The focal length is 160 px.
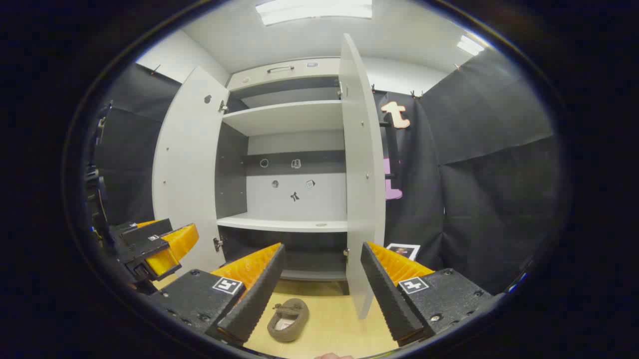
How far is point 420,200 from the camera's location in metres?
0.897

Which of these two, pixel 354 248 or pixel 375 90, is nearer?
pixel 354 248

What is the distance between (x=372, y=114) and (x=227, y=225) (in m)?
0.558

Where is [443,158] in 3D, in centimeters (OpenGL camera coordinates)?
(83.8, 19.5, -84.1)

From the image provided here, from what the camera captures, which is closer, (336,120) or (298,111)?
(298,111)

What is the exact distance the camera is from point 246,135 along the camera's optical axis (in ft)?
2.425

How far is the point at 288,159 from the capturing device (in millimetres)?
743

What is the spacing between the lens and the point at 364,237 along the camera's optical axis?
23.9cm

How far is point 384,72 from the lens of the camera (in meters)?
1.204

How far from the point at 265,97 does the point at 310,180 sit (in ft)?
1.685

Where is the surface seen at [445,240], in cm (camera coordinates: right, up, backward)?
(87.8, -45.3, -79.6)

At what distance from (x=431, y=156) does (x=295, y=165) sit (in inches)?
35.84

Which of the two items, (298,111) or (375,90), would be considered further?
(375,90)

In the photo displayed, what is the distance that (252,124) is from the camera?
611mm

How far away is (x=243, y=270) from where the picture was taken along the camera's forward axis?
0.294 ft

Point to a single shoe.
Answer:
(288, 313)

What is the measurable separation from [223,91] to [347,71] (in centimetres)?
52.7

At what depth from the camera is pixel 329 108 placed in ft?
1.679
